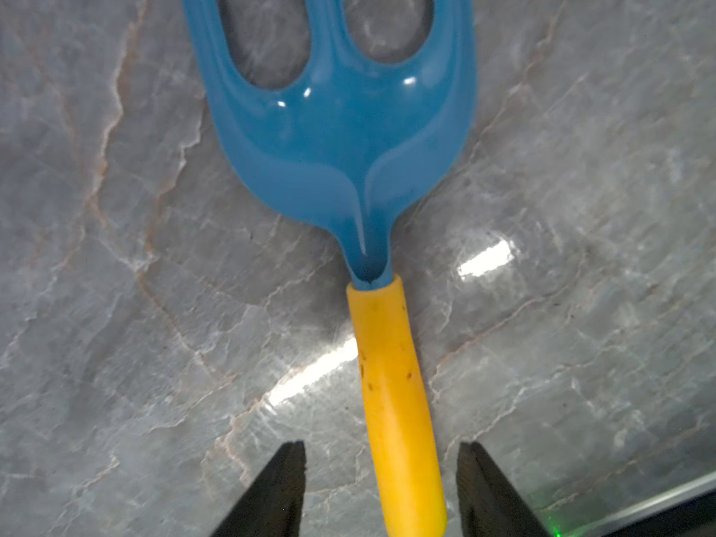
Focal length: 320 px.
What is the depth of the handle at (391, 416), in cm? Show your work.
Actual size ≈ 2.1 cm
Opposite edges: (366, 421), (428, 409)
Apparent size = √((428 − 366)² + (421 − 409)²) = 63 px
Depth = focal length × actual size / apparent size = 320 × 2.1 / 63 = 10.7 cm
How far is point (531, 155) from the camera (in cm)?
9.7
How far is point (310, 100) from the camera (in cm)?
8.7
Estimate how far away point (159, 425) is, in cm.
13.4
